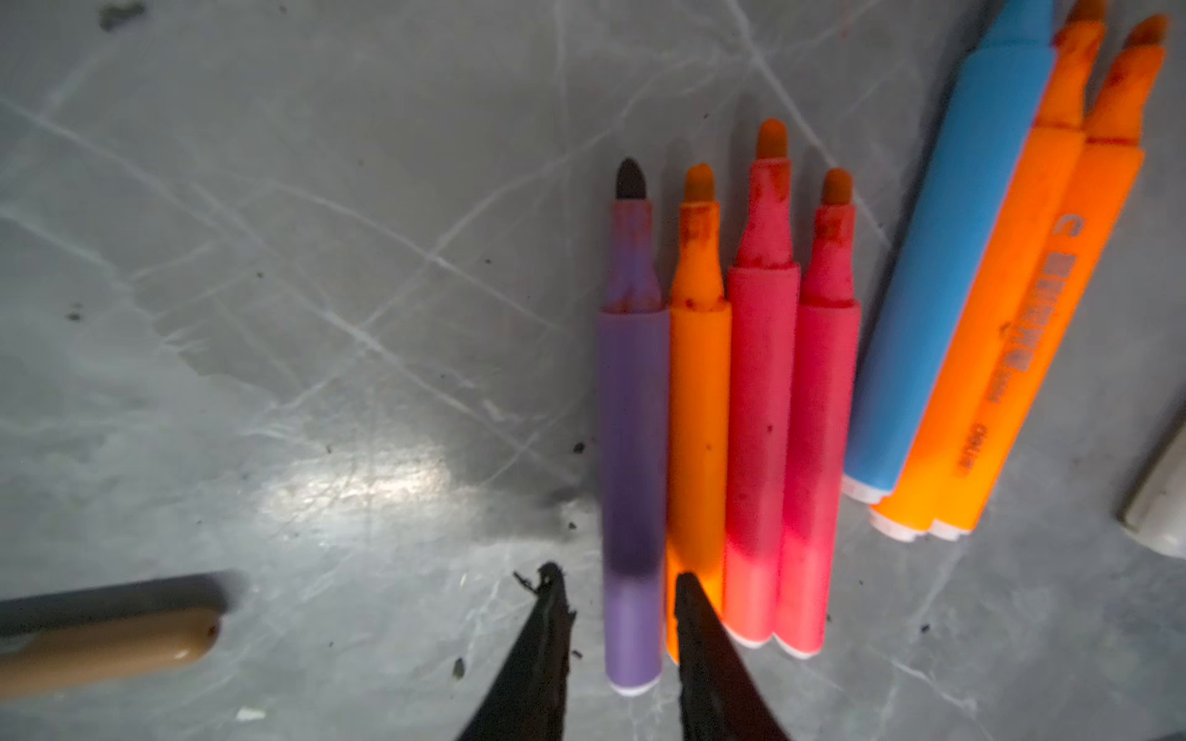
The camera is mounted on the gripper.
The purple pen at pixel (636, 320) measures 0.6 in across.
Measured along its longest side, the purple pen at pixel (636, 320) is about 4.7 in.
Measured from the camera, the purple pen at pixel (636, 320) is 3.2 in away.
